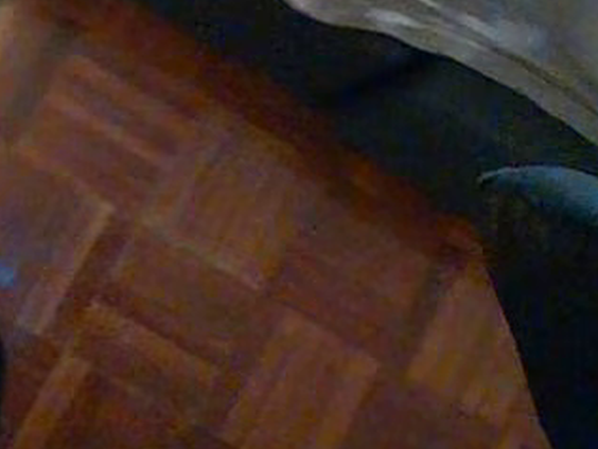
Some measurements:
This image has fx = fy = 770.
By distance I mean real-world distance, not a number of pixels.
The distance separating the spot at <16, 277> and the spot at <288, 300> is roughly 248mm.
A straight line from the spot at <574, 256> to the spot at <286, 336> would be 639mm long.
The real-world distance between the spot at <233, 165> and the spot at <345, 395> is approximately 235mm.
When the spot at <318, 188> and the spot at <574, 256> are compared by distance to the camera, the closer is the spot at <574, 256>.
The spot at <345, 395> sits 733mm from the camera.
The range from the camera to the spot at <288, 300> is 716mm.
